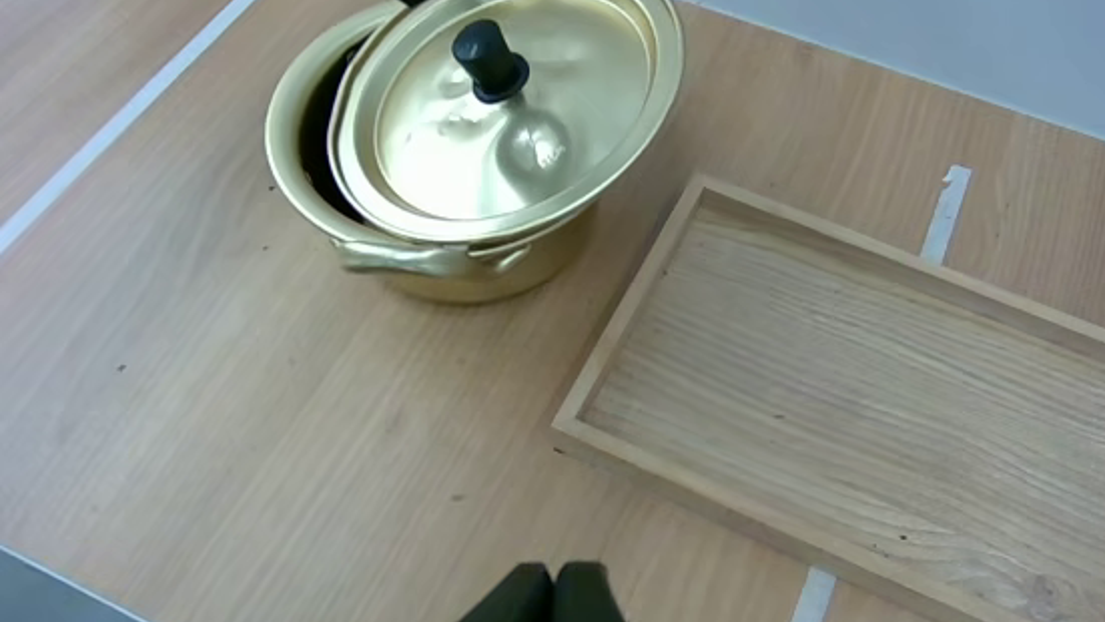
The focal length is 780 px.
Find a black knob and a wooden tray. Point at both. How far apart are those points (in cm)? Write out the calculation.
Black knob: at (496, 69), depth ≈ 33.2 cm
Wooden tray: at (959, 448), depth ≈ 35.5 cm
Gap in the image plane ≈ 26.5 cm
Depth gap = 35.5 − 33.2 = 2.3 cm
Distance = √(gap in the image plane² + depth gap²) = √(26.5² + 2.3²) = 26.6 cm
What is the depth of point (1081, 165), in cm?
44.3
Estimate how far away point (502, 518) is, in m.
0.34
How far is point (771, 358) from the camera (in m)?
0.37
